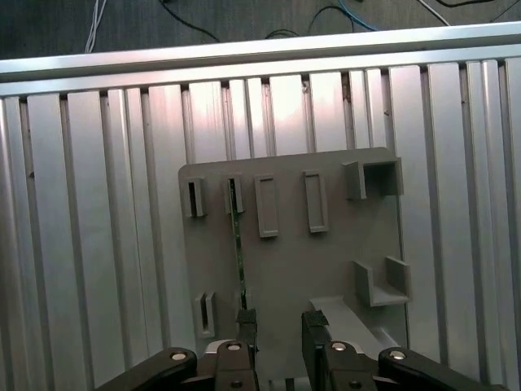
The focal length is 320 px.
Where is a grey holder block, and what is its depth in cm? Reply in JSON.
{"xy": [393, 291], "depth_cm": 29.2}
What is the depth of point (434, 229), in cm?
32.4
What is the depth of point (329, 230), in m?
0.313
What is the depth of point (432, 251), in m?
0.323
